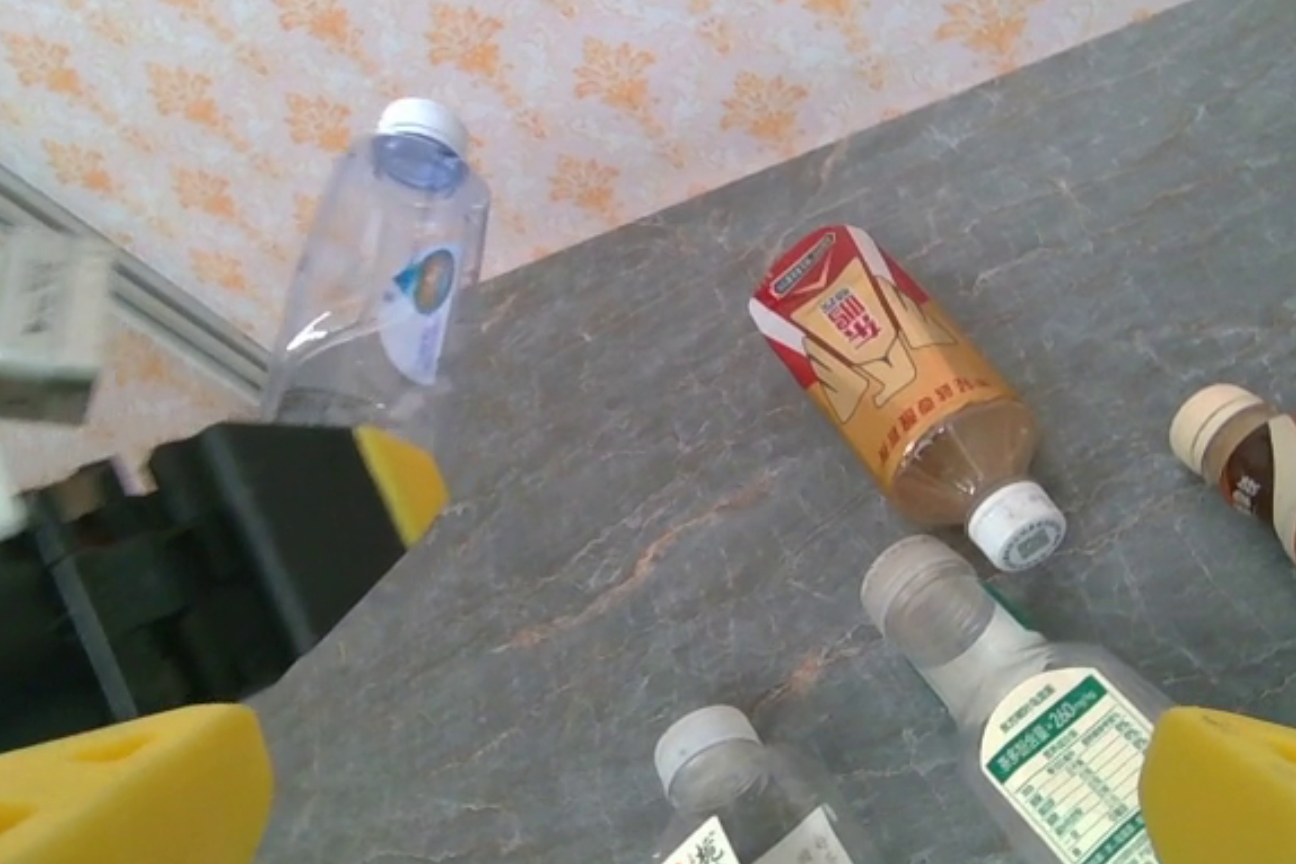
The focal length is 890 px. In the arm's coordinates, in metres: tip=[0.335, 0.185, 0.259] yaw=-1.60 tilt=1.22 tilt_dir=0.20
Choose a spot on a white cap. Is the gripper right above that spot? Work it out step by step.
White cap: pixel (1017, 526)
Spot straight below the gripper: below the picture
Error right in the picture ≈ 0.004 m
Error up in the picture ≈ 0.133 m
Picture right, in the arm's axes = (cos(yaw), sin(yaw)) = (cos(-1.60), sin(-1.60)) = (-0.029, -1.000)
Picture up, in the arm's axes = (-sin(yaw), cos(yaw)) = (1.000, -0.029)
Move = error right * picture right + error up * picture up = 0.004 * (-0.029, -1.000) + 0.133 * (1.000, -0.029) = (0.133, -0.008) m
Target = tip + move = (0.335, 0.185) + (0.133, -0.008) = (0.468, 0.177) m
Distance to move = sqrt(0.133^2 + (-0.008)^2) = 0.133 m
Lined up (within 0.02 m)? 0.133 >= 0.02, so no
